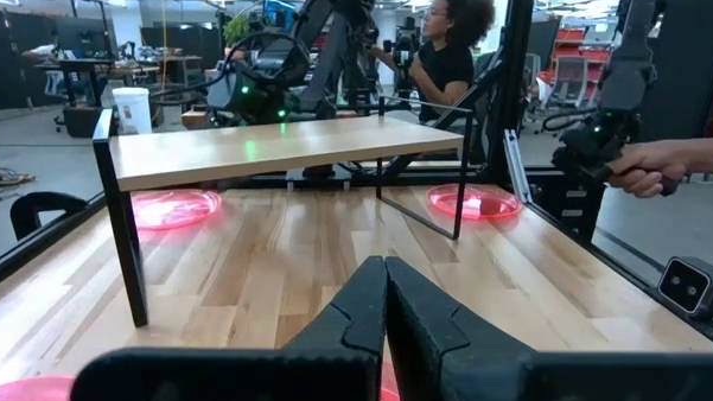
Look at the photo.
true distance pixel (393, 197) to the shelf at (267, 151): 0.351 meters
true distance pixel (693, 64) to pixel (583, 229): 3.402 meters
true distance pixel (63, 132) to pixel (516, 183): 5.747 meters
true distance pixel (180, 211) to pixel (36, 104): 5.850 meters
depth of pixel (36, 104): 4.862 meters
